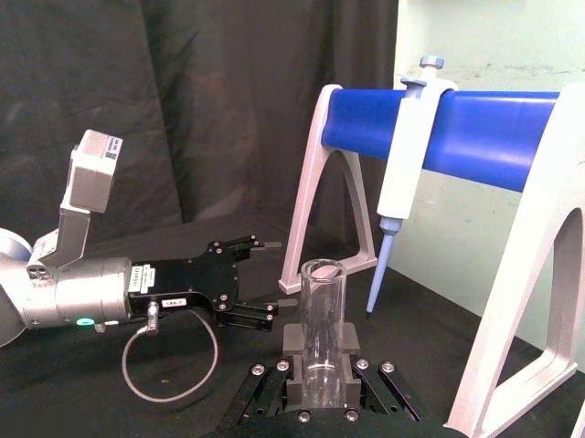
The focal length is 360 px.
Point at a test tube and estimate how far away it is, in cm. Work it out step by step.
Pixel: (322, 274)
Edges: (303, 333), (342, 333)
Span in the image = 342 - 303 = 39 px
Physical span ≈ 1.6 cm
Depth = focal length * physical span / span in the image = 360 * 1.6 / 39 = 14.8 cm
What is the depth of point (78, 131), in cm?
61.9
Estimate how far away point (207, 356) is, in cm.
39.7
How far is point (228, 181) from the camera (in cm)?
78.7
